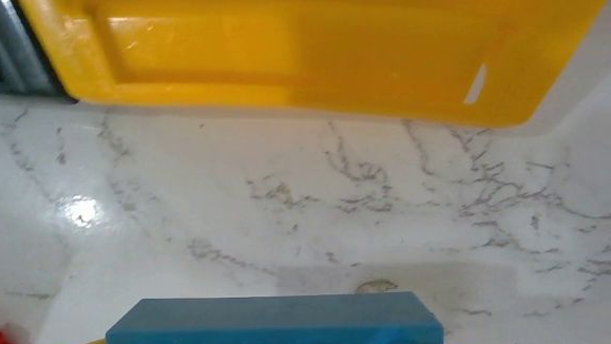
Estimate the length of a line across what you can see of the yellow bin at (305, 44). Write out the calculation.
Actual size ≈ 12.2 cm
Edge pixels: (37, 37), (583, 37)
Size in the image = 583 − 37 = 546 px
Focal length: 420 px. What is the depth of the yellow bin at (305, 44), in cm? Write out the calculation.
Distance = focal length × actual size ÷ size in the image = 420 × 12.2 ÷ 546 = 9.4 cm
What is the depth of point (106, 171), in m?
0.144
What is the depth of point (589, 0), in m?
0.083
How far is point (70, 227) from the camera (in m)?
0.146
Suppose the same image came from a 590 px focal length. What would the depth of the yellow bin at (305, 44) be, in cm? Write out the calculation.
Distance = focal length × actual size ÷ size in the image = 590 × 12.2 ÷ 546 = 13.2 cm
